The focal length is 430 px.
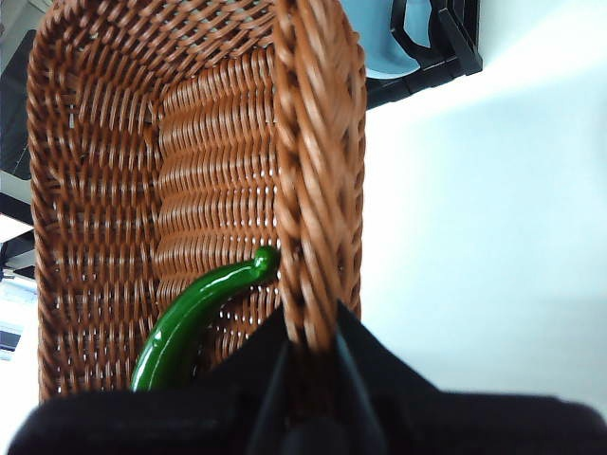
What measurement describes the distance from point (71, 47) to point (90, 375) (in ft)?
0.543

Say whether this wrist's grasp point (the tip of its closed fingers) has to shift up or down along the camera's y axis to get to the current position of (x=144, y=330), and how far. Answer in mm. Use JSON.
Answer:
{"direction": "down", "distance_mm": 28}

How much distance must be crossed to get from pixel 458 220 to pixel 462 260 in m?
0.037

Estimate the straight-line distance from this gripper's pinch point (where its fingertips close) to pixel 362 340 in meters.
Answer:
0.025

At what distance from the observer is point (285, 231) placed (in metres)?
0.108

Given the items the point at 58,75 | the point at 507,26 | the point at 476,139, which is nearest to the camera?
the point at 58,75

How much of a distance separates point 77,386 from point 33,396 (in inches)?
26.67

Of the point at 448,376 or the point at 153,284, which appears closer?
the point at 153,284

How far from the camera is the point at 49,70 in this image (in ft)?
0.705

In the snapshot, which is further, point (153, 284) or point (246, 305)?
point (153, 284)

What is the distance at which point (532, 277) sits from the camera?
0.306 meters

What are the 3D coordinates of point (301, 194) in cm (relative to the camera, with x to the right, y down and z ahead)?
(-0.2, -0.8, 10.6)

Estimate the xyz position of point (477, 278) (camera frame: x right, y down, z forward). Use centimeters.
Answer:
(12.9, 4.0, 33.3)

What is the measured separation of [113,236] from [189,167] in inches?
2.25

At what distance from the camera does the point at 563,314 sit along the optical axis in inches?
11.15

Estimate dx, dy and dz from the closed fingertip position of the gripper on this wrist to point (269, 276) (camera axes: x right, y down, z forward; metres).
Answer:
(-0.019, -0.008, 0.058)

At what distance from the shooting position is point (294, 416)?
4.23 inches

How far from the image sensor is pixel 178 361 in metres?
0.182

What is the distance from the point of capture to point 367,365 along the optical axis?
90 mm

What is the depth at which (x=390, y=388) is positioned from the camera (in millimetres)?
81

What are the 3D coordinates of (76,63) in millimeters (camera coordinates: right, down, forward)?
(-120, -83, 219)

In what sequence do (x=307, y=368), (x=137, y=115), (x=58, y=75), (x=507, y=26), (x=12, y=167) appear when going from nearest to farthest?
(x=307, y=368) < (x=58, y=75) < (x=137, y=115) < (x=507, y=26) < (x=12, y=167)

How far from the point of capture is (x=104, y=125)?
9.28 inches

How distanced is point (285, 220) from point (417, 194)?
318 mm

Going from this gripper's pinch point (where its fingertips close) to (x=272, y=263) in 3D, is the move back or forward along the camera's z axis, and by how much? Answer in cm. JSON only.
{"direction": "forward", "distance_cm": 5.7}

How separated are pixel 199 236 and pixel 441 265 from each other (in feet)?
0.714

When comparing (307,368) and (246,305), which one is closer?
(307,368)
